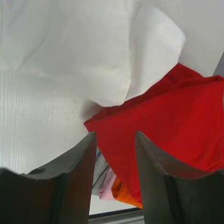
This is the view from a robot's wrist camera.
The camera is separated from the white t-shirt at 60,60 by 213 mm.
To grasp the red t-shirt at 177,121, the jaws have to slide right.
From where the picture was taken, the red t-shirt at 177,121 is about 227 mm away.
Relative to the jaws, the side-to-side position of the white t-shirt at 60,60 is 65 mm to the left.
